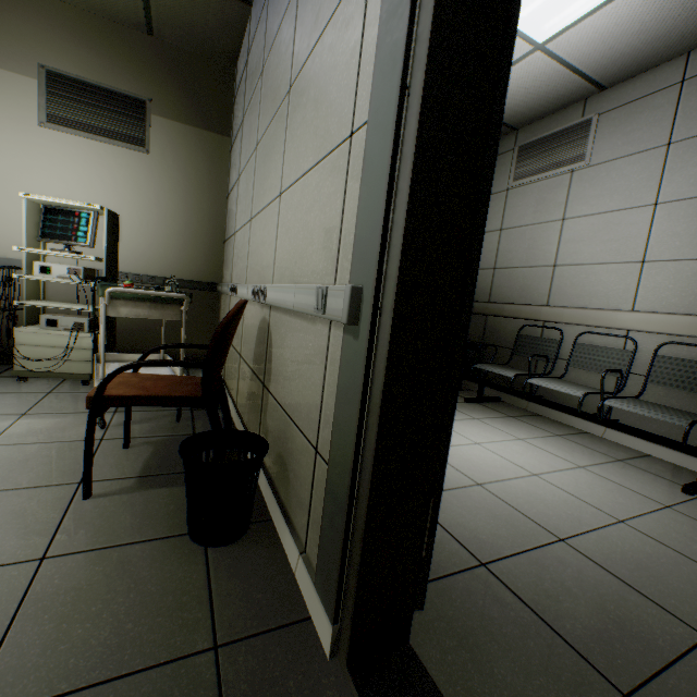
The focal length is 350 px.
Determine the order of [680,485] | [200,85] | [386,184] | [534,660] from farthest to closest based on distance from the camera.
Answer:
[200,85]
[680,485]
[534,660]
[386,184]

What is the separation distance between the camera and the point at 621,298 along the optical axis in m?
3.20

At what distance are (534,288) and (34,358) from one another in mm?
4897

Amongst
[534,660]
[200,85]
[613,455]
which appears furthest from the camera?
[200,85]

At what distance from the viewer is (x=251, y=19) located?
9.61 ft

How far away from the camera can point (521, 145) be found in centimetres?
421

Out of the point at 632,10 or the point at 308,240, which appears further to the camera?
the point at 632,10

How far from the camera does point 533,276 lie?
13.1 ft

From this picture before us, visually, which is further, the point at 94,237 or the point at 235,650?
the point at 94,237

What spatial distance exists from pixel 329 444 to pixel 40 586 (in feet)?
3.23

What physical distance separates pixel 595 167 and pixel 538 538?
361cm

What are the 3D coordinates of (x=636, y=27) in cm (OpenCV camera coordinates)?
(220, -245, 266)

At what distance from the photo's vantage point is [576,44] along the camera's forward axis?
2883 mm

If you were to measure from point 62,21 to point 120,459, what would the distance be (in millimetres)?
3976

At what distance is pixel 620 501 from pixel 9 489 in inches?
123

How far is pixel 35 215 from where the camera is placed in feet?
9.64

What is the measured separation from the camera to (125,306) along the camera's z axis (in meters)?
2.16

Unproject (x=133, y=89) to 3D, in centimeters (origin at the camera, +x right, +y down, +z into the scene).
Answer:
(-211, -254, 342)

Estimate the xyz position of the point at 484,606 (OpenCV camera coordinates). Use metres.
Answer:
(0.46, 0.88, 1.19)

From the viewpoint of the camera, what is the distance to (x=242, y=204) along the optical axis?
9.41 ft

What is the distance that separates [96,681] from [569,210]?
465cm

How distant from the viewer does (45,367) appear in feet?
9.31
